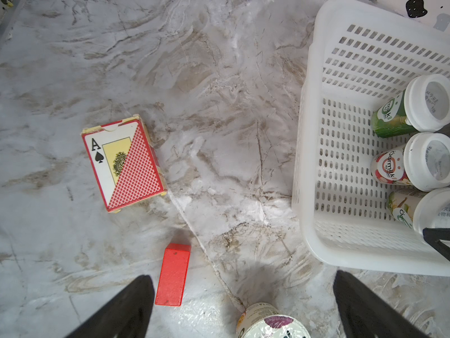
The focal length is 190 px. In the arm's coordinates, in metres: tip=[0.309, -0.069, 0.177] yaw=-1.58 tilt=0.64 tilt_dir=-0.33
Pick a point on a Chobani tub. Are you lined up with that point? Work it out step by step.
Chobani tub: pixel (261, 323)
Where the gripper would land if it went straight down: (216, 233)
Gap right in the image ≈ 0.043 m
Gap up in the image ≈ -0.079 m
Image right, in the arm's axes = (cos(yaw), sin(yaw)) = (cos(-1.58), sin(-1.58)) = (-0.009, -1.000)
Image up, in the arm's axes = (-sin(yaw), cos(yaw)) = (1.000, -0.009)
Move = gap right · image right + gap up · image up = 0.043 · (-0.009, -1.000) + (-0.079) · (1.000, -0.009) = (-0.079, -0.042) m
Target = tip + move = (0.309, -0.069) + (-0.079, -0.042) = (0.230, -0.111) m
Distance to move = √((-0.079)² + (-0.042)²) = 0.089 m
Lined up (within 0.02 m)? 0.089 ≥ 0.02, so no
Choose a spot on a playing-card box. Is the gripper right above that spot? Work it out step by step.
Playing-card box: pixel (128, 173)
Where the gripper would land if it went straight down: (216, 233)
Gap right in the image ≈ -0.106 m
Gap up in the image ≈ 0.071 m
Image right, in the arm's axes = (cos(yaw), sin(yaw)) = (cos(-1.58), sin(-1.58)) = (-0.009, -1.000)
Image up, in the arm's axes = (-sin(yaw), cos(yaw)) = (1.000, -0.009)
Move = gap right · image right + gap up · image up = -0.106 · (-0.009, -1.000) + 0.071 · (1.000, -0.009) = (0.072, 0.105) m
Target = tip + move = (0.309, -0.069) + (0.072, 0.105) = (0.381, 0.036) m
Distance to move = √(0.072² + 0.105²) = 0.127 m
Lined up (within 0.02 m)? 0.127 ≥ 0.02, so no
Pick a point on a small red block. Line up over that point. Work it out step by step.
Small red block: pixel (175, 265)
Where the gripper would land if it went straight down: (216, 233)
Gap right in the image ≈ -0.049 m
Gap up in the image ≈ -0.026 m
Image right, in the arm's axes = (cos(yaw), sin(yaw)) = (cos(-1.58), sin(-1.58)) = (-0.009, -1.000)
Image up, in the arm's axes = (-sin(yaw), cos(yaw)) = (1.000, -0.009)
Move = gap right · image right + gap up · image up = -0.049 · (-0.009, -1.000) + (-0.026) · (1.000, -0.009) = (-0.026, 0.049) m
Target = tip + move = (0.309, -0.069) + (-0.026, 0.049) = (0.283, -0.020) m
Distance to move = √((-0.026)² + 0.049²) = 0.055 m
Lined up before the move (within 0.02 m)? 0.055 ≥ 0.02, so no
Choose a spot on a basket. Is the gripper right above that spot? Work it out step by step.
Basket: pixel (371, 48)
Where the gripper would land if it went straight down: (216, 233)
Gap right in the image ≈ 0.182 m
Gap up in the image ≈ 0.217 m
Image right, in the arm's axes = (cos(yaw), sin(yaw)) = (cos(-1.58), sin(-1.58)) = (-0.009, -1.000)
Image up, in the arm's axes = (-sin(yaw), cos(yaw)) = (1.000, -0.009)
Move = gap right · image right + gap up · image up = 0.182 · (-0.009, -1.000) + 0.217 · (1.000, -0.009) = (0.215, -0.184) m
Target = tip + move = (0.309, -0.069) + (0.215, -0.184) = (0.524, -0.253) m
Distance to move = √(0.215² + (-0.184)²) = 0.283 m
Lined up (within 0.02 m)? 0.283 ≥ 0.02, so no
